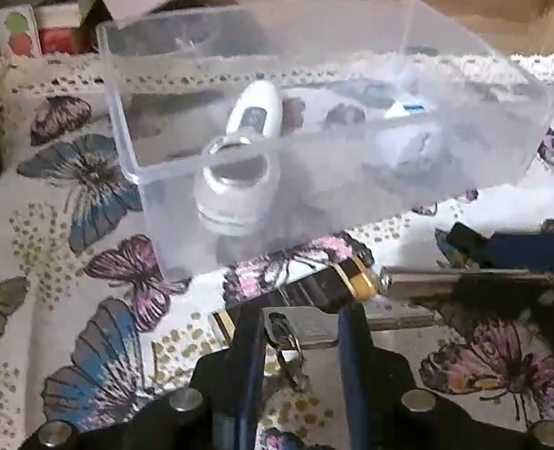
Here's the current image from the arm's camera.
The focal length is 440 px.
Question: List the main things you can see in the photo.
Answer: There is a clear plastic container, a white handheld device, a black and gold stick-shaped item, a small silver metal item, a metal rod, dark gripper fingers and a cloth with a butterfly pattern.

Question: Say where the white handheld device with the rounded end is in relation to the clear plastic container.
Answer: Inside the container.

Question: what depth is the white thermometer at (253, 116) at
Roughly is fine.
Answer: 11 inches

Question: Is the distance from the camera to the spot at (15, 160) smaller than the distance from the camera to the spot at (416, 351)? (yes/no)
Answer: No

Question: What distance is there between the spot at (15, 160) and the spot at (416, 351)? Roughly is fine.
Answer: 10 inches

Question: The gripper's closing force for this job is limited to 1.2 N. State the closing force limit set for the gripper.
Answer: The closing force limit is 1.2 N.

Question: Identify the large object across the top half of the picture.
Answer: It is a clear, open plastic container.

